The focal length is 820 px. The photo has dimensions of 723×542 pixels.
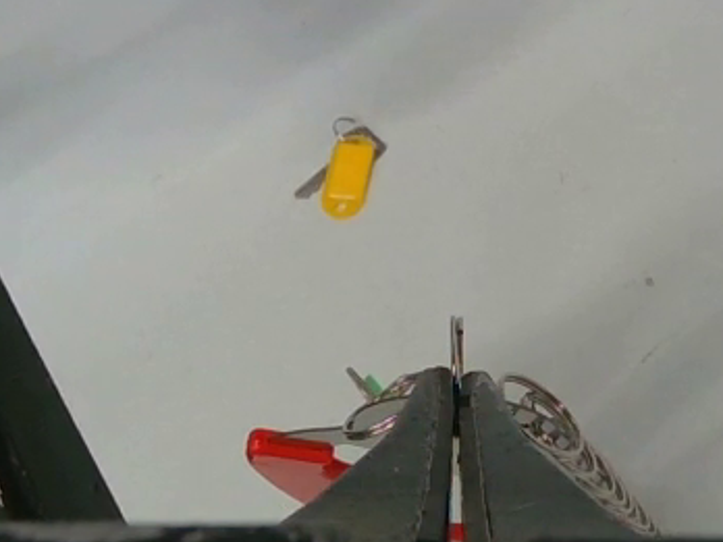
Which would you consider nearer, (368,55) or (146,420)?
(146,420)

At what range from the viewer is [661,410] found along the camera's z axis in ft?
1.065

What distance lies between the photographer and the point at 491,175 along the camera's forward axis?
0.403m

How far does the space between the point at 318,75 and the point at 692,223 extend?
0.730 ft

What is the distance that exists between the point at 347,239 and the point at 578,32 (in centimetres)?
17.0

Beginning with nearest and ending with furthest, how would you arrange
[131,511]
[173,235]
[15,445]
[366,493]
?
[366,493]
[131,511]
[15,445]
[173,235]

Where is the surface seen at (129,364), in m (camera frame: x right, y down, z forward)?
(-0.110, 0.045, 0.405)

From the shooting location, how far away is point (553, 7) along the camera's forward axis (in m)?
0.445

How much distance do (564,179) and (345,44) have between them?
15.9cm

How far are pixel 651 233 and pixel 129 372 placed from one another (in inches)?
10.05

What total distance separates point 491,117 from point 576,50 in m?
0.061

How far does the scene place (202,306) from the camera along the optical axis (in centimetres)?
41.0

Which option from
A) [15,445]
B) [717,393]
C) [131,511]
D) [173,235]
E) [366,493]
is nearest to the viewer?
[366,493]

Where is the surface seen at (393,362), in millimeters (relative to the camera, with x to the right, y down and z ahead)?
(15, 41, 368)

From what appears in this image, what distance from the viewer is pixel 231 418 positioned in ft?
1.235

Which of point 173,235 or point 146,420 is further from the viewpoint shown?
point 173,235

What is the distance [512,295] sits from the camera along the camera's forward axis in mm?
368

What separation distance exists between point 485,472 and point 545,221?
0.992ft

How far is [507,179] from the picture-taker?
1.309 ft

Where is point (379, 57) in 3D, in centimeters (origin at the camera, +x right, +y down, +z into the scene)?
(1.1, -12.0, 46.2)

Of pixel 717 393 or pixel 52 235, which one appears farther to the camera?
pixel 52 235

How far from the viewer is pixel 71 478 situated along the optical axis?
0.388 m

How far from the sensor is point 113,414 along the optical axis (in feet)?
1.293
